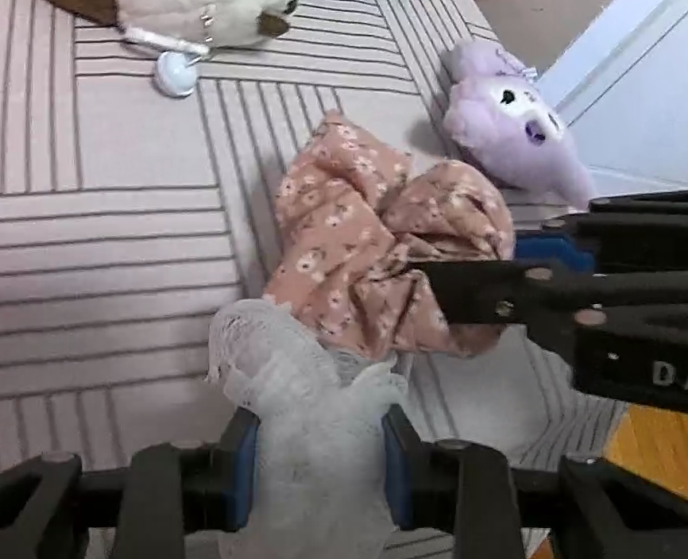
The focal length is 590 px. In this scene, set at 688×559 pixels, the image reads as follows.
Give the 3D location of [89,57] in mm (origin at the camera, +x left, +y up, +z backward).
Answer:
(113, 100, -236)

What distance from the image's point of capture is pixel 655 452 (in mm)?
1197

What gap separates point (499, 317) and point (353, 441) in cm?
5.1

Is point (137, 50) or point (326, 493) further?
point (137, 50)

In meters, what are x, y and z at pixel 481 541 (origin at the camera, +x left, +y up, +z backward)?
(-0.019, -0.035, -0.073)

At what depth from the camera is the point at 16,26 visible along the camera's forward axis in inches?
8.88

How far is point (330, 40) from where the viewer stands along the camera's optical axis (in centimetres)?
31.0

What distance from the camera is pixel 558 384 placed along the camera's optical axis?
0.270 m

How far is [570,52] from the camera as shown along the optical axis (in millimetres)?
796

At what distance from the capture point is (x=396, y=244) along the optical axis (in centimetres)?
18.3

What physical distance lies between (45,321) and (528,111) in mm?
247

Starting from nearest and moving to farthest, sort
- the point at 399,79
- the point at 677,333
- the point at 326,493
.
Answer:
the point at 677,333 → the point at 326,493 → the point at 399,79

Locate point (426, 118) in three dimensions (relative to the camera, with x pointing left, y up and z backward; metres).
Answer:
(-0.045, 0.087, -0.313)

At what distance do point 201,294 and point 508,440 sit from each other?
0.142 meters

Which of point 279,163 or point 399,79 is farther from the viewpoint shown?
point 399,79

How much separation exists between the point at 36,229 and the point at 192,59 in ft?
0.321

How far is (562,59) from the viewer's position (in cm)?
81.0

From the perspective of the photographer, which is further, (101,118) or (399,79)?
(399,79)

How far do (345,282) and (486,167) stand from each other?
5.87 inches

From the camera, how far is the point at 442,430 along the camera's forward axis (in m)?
0.231

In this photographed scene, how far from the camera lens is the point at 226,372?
164 millimetres

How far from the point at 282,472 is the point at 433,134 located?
21.9cm

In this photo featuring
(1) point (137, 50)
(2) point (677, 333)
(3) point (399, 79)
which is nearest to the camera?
(2) point (677, 333)
